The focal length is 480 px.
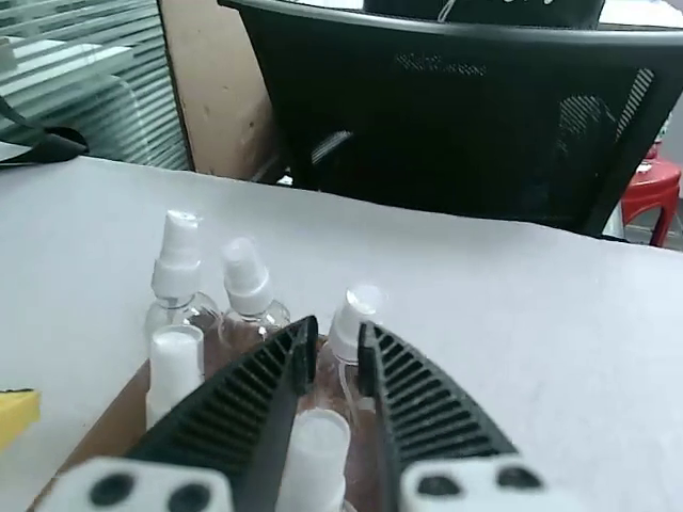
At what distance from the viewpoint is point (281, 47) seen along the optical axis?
55.0 centimetres

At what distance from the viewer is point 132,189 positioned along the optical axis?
1.887ft

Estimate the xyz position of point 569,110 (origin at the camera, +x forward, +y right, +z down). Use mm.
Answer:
(480, 220, -145)

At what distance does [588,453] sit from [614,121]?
0.321 m

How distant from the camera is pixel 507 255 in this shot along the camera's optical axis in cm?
48.8

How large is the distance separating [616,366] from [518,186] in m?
0.269

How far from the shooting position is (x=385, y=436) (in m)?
0.091

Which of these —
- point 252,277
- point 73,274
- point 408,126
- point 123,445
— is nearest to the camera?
point 252,277

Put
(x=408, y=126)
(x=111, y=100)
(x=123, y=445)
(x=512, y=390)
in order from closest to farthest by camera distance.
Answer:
1. (x=123, y=445)
2. (x=512, y=390)
3. (x=408, y=126)
4. (x=111, y=100)

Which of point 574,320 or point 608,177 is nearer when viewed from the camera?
point 574,320

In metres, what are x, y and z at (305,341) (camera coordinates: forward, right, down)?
(0.125, -0.011, 0.022)

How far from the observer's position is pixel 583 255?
0.492 meters

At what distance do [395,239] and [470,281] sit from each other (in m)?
0.093

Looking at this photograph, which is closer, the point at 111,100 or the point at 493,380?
the point at 493,380

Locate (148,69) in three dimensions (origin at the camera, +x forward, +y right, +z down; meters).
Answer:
(1.086, -0.447, -0.419)

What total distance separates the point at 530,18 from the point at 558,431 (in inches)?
22.58

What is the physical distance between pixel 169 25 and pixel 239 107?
0.354 metres

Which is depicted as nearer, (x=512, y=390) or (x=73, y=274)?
(x=512, y=390)

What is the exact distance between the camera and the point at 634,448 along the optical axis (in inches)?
12.61

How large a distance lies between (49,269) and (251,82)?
107.5 cm

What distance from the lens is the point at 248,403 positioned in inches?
3.92

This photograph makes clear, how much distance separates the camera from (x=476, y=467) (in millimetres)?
79

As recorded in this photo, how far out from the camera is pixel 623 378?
368 mm
